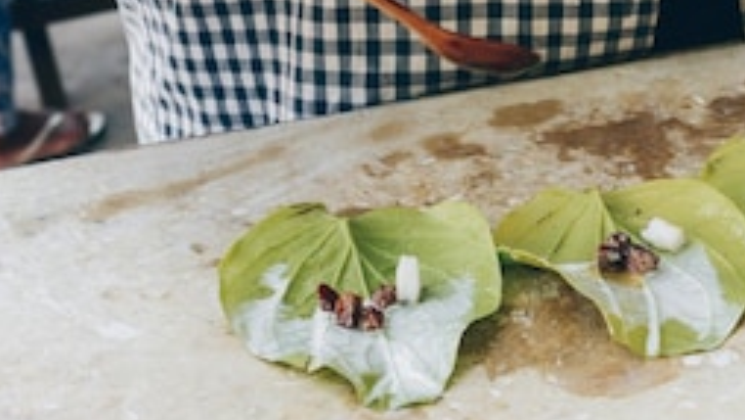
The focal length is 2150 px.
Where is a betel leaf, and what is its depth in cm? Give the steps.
Position in the image: (362, 268)
Edges: (221, 292), (500, 295)
Apparent span = √((500 − 221)² + (295 − 292)²) = 279 px
Real span ≈ 10.8 cm
Distance = focal length × real span / apparent span = 2150 × 10.8 / 279 = 83.2 cm
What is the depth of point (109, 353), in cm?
80.7
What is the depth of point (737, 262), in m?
0.84
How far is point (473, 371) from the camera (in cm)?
80.4
